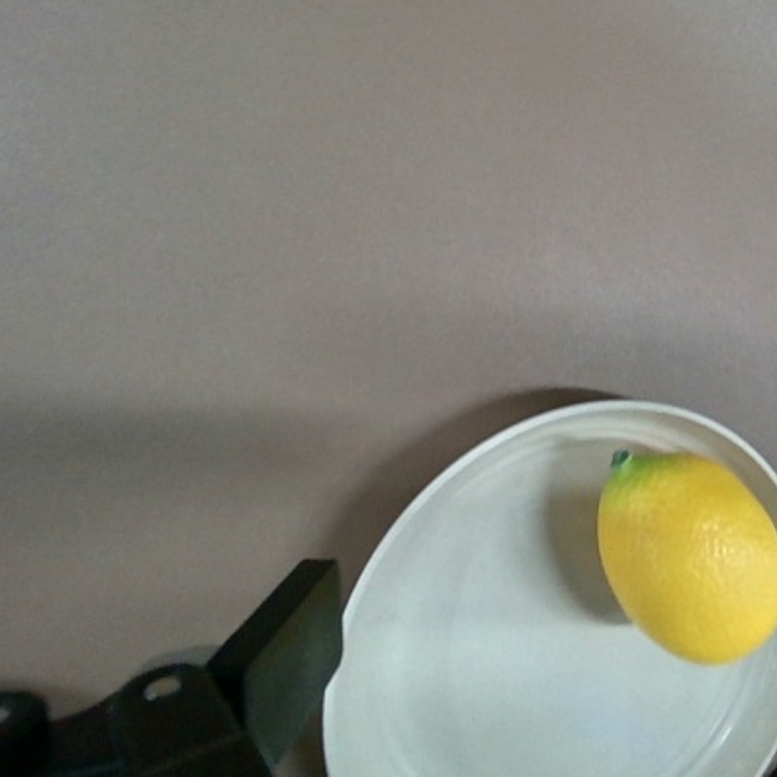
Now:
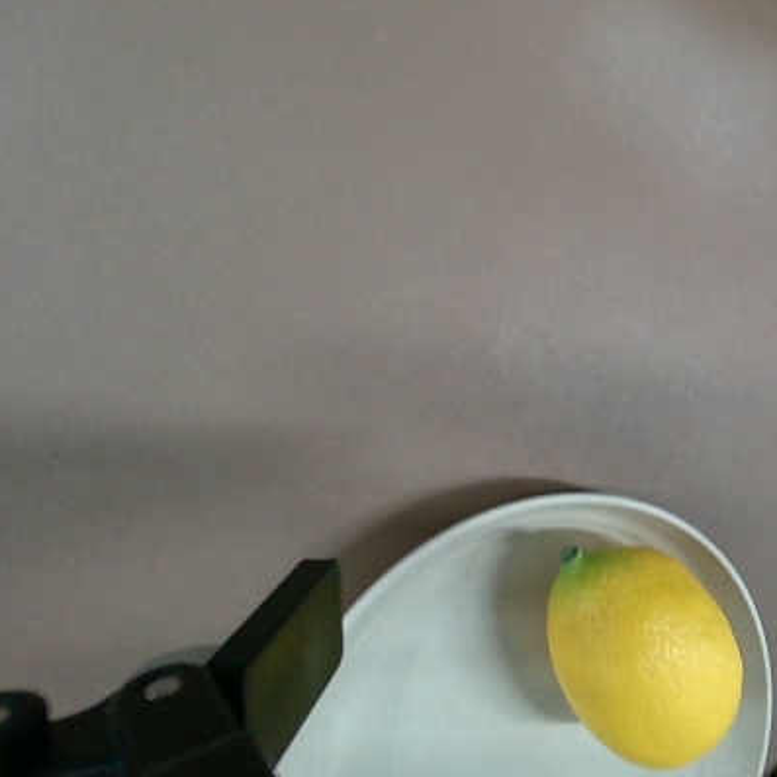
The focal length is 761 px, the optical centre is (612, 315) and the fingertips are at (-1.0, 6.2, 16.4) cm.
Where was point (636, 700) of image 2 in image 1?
[686, 595]
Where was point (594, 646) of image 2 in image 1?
[644, 544]
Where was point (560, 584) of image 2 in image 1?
[611, 485]
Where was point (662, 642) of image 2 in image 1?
[711, 541]
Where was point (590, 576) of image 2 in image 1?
[640, 477]
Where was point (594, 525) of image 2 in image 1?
[641, 435]
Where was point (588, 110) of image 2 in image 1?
[633, 21]
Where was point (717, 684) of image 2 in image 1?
[764, 582]
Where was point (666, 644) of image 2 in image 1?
[715, 543]
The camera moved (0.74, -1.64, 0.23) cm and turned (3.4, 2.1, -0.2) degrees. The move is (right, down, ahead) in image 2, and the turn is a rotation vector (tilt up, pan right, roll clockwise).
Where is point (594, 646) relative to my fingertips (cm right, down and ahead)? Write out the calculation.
Match in image 1: (644, 544)
Lens distortion: small
Corrected for the turn = (644, 544) rotated by (-3.4, -2.1, 0.2) degrees = (616, 594)
Disparity in y = 594 - 646 = -52 px
Pixels from centre = 594 - 315 = 279 px
Depth = (focal length * move down - pixels from centre * move ahead) / disparity = (761 * (-1.64) - 279 * 0.23) / (-52) = (-1248.04 - 64.17) / (-52) = -1312.21 / (-52) = 25.2 cm
Right of the camera = (x - centre x) * depth / focal length = (594 - 612) * 25.2 / 761 = -0.6 cm
Down from the camera = (y - centre y) * depth / focal length = (646 - 315) * 25.2 / 761 = 11.0 cm
From the fingertips = (right, down, depth) - fingertips = (-0.6, 11.0, 25.2) - (-1.0, 6.2, 16.4) = (0.4, 4.8, 8.8) cm
Between the fingers? no
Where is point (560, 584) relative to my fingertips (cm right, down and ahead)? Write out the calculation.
Match in image 1: (611, 485)
Lens distortion: small
Corrected for the turn = (611, 485) rotated by (-3.4, -2.1, 0.2) degrees = (582, 533)
Disparity in y = 533 - 584 = -51 px
Pixels from centre = 533 - 315 = 218 px
Depth = (focal length * move down - pixels from centre * move ahead) / disparity = (761 * (-1.64) - 218 * 0.23) / (-51) = (-1248.04 - 50.14) / (-51) = -1298.18 / (-51) = 25.5 cm
Right of the camera = (x - centre x) * depth / focal length = (560 - 612) * 25.5 / 761 = -1.7 cm
Down from the camera = (y - centre y) * depth / focal length = (584 - 315) * 25.5 / 761 = 9.0 cm
From the fingertips = (right, down, depth) - fingertips = (-1.7, 9.0, 25.5) - (-1.0, 6.2, 16.4) = (-0.7, 2.8, 9.1) cm
Between the fingers? no
